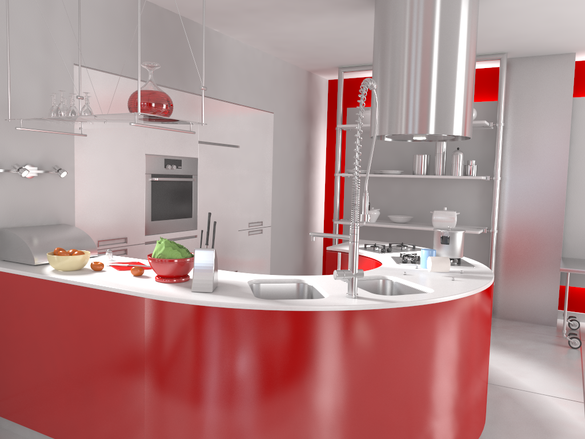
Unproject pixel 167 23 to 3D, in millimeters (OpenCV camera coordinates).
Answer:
(-934, -1469, 3792)

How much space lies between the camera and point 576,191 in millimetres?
4822

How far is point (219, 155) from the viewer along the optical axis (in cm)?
445

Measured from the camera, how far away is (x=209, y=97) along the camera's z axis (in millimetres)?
4284

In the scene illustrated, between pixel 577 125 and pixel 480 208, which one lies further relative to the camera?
pixel 480 208

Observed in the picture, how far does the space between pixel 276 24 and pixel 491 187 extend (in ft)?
8.95

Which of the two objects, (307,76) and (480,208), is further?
(307,76)

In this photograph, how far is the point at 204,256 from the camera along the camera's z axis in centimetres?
217

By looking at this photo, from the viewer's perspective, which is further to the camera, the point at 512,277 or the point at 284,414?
the point at 512,277

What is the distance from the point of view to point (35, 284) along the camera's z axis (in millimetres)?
2440

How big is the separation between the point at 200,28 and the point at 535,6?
2508mm

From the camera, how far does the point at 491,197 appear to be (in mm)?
5193

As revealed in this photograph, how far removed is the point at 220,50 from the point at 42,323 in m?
2.82

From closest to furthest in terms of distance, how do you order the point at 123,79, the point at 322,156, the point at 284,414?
1. the point at 284,414
2. the point at 123,79
3. the point at 322,156

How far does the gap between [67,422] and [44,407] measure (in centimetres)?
17

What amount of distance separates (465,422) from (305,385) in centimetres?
90

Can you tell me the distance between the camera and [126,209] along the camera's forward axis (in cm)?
355

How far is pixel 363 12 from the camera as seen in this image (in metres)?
3.73

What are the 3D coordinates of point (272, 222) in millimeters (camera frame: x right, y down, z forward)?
(-207, 27, 5328)

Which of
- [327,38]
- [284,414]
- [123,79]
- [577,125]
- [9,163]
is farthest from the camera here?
[577,125]

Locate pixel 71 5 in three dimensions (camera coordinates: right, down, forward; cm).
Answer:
(-134, -130, 307)

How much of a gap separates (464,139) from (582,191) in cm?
216

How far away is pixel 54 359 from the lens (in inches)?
94.6
